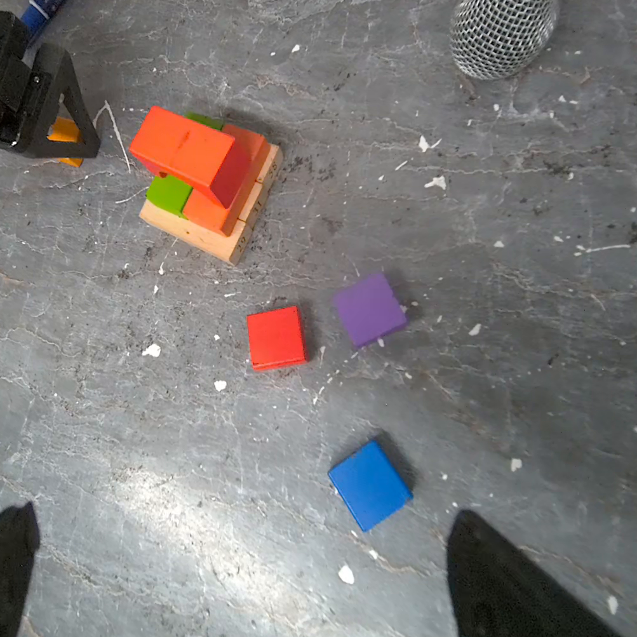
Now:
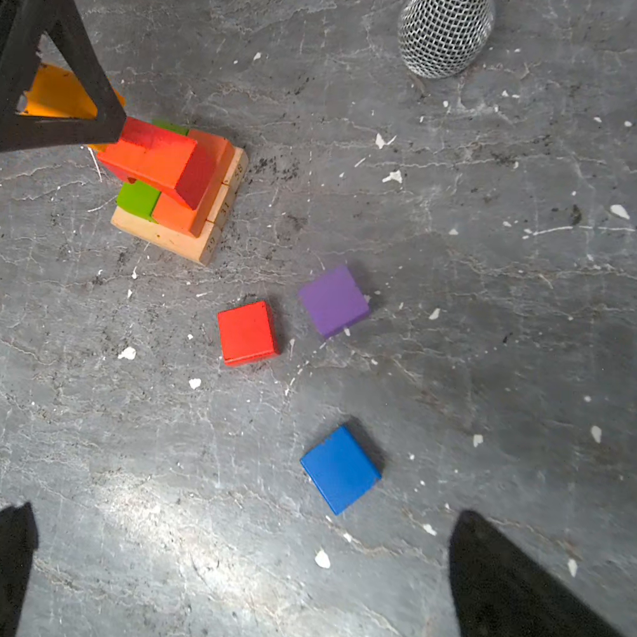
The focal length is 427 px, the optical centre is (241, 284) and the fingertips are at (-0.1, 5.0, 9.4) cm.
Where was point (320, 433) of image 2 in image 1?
[348, 445]
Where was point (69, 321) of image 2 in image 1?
[94, 314]
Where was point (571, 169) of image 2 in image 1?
[632, 184]
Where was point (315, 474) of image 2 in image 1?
[342, 487]
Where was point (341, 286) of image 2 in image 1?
[377, 295]
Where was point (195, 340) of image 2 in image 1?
[222, 341]
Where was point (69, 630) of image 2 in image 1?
[86, 624]
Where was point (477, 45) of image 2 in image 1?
[537, 46]
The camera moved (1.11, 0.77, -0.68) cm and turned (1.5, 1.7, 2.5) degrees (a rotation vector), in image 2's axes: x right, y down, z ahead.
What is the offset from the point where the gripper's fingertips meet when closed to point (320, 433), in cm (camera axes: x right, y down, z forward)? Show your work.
In image 1: (348, 445)
Lens distortion: small
Without the rotation = (348, 445) rotated by (-1.5, -1.7, -2.5) degrees = (343, 452)
Disparity in x = 343 - 320 = 23 px
Pixels from centre = 343 - 241 = 102 px
Depth = (focal length * move right - pixels from centre * move ahead) / disparity = (427 * 1.11 - 102 * (-0.68)) / 23 = (473.97 - (-69.36)) / 23 = 543.33 / 23 = 23.6 cm
Right of the camera ≈ 4.4 cm
Down from the camera ≈ 7.7 cm
Offset = (right, down, depth) - fingertips = (4.4, 7.7, 23.6) - (-0.1, 5.0, 9.4) = (4.5, 2.7, 14.2) cm
Is that point where the fingertips would close? no
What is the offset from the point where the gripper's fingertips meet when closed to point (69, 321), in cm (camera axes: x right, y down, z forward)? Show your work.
In image 1: (94, 314)
Lens distortion: small
Without the rotation = (94, 314) rotated by (-1.5, -1.7, -2.5) degrees = (81, 332)
Disparity in x = 81 - 69 = 12 px
Pixels from centre = 81 - 241 = -160 px
Depth = (focal length * move right - pixels from centre * move ahead) / disparity = (427 * 1.11 - (-160) * (-0.68)) / 12 = (473.97 - 108.8) / 12 = 365.17 / 12 = 30.4 cm
Right of the camera = (x - centre x) * depth / focal length = (69 - 241) * 30.4 / 427 = -12.2 cm
Down from the camera = (y - centre y) * depth / focal length = (321 - 284) * 30.4 / 427 = 2.6 cm
Offset = (right, down, depth) - fingertips = (-12.2, 2.6, 30.4) - (-0.1, 5.0, 9.4) = (-12.1, -2.4, 21.0) cm
Is that point where the fingertips would close? no
